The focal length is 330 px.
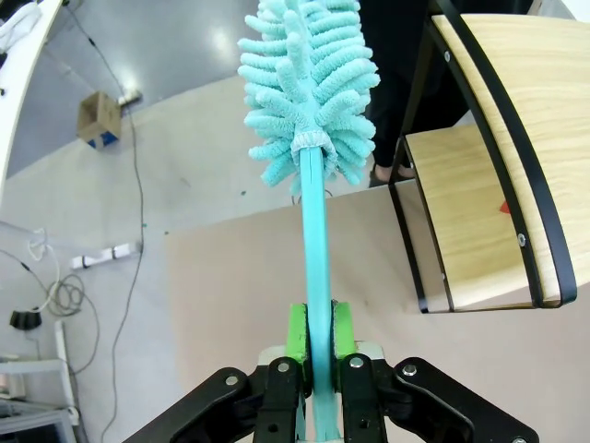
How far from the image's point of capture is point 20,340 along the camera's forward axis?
1509mm

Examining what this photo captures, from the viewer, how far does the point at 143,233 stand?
1.576m

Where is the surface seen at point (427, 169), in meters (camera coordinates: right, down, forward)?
(0.142, -0.063, 0.348)

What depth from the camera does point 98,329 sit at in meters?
1.460

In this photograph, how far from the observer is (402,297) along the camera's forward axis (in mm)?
472

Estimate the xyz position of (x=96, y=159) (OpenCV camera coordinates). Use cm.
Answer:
(-124.0, -41.3, 176.2)

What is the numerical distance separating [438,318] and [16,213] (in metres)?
2.632

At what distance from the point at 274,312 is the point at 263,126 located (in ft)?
1.287

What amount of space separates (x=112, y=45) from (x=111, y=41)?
0.065m

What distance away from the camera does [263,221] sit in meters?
0.532

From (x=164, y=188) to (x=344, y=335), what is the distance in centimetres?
168.4

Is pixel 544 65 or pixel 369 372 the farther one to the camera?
pixel 544 65

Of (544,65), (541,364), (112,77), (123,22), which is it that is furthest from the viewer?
(123,22)

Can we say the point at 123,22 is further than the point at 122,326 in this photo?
Yes

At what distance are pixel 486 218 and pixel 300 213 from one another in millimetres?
285

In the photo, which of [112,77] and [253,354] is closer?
[253,354]

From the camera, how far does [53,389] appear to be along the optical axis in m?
1.377

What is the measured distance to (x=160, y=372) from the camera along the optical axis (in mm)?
1370

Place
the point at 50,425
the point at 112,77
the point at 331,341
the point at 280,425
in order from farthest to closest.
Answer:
the point at 112,77 > the point at 50,425 > the point at 331,341 > the point at 280,425

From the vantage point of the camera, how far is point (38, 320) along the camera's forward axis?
1516mm

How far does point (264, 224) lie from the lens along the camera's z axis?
53.0 centimetres

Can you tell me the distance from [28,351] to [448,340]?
7.401 feet

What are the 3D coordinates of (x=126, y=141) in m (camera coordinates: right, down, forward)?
(-1.016, -0.502, 1.755)
